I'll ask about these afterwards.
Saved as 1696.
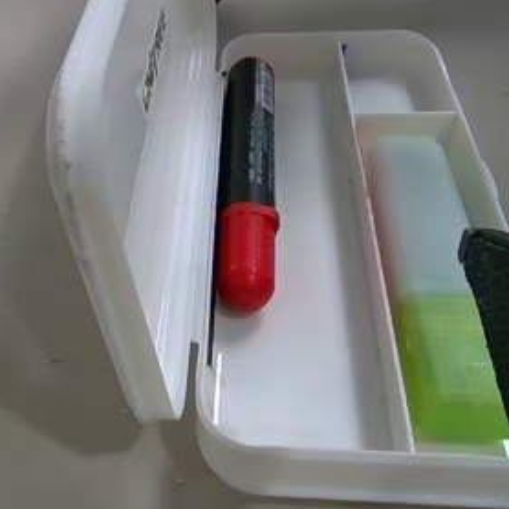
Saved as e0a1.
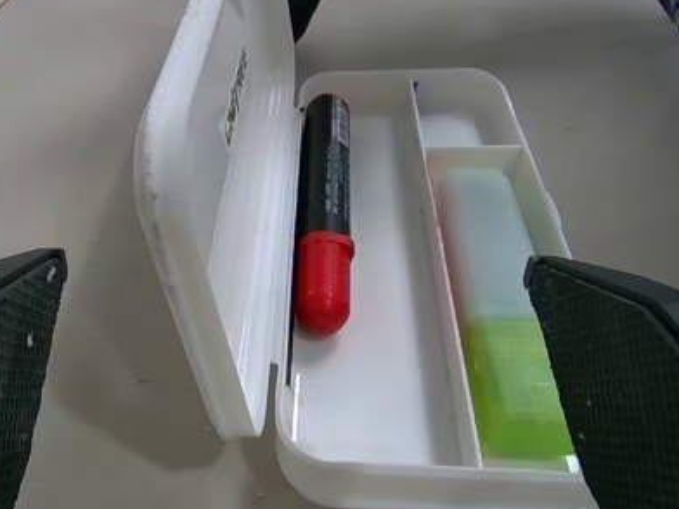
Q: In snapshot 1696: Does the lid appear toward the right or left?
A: Left.
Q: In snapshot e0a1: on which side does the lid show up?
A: Left.
